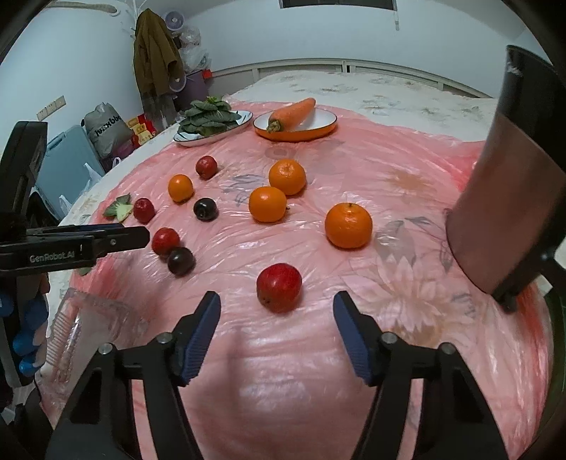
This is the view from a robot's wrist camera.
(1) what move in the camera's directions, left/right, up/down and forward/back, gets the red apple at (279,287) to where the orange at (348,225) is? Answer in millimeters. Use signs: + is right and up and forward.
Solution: [+60, +45, +33]
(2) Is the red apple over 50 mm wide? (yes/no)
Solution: no
